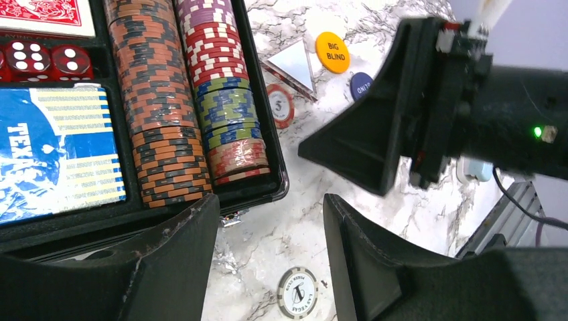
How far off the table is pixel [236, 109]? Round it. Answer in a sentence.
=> Pixel [236, 109] is 5 centimetres above the table.
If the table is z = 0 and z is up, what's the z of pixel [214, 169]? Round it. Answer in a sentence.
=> Measured up from the table, pixel [214, 169] is at 3 centimetres.
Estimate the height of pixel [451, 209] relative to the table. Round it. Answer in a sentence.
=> Measured up from the table, pixel [451, 209] is at 0 centimetres.
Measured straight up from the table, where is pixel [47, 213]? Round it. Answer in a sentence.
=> Measured up from the table, pixel [47, 213] is at 3 centimetres.
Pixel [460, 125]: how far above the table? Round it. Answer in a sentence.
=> Relative to the table, the height of pixel [460, 125] is 14 centimetres.
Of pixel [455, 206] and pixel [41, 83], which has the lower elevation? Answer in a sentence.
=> Of pixel [455, 206] and pixel [41, 83], pixel [455, 206] is lower.
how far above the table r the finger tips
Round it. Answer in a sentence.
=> The tool tip's height over the table is 8 centimetres.
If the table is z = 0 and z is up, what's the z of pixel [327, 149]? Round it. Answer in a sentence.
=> Pixel [327, 149] is 6 centimetres above the table.
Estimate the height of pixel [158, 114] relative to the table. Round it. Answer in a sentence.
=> Relative to the table, the height of pixel [158, 114] is 5 centimetres.
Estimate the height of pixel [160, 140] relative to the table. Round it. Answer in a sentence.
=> Relative to the table, the height of pixel [160, 140] is 5 centimetres.
